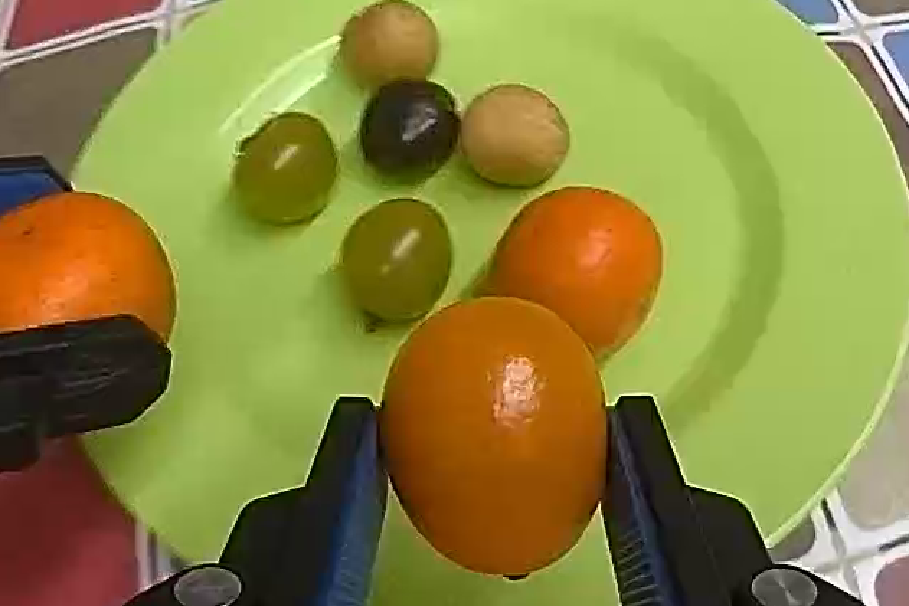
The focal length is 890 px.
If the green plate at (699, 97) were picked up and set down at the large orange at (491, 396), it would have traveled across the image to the left.
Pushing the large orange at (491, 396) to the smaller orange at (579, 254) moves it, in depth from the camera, farther
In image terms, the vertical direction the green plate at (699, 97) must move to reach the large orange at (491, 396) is down.
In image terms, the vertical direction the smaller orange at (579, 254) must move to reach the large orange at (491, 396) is down.
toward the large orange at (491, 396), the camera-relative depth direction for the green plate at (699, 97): closer
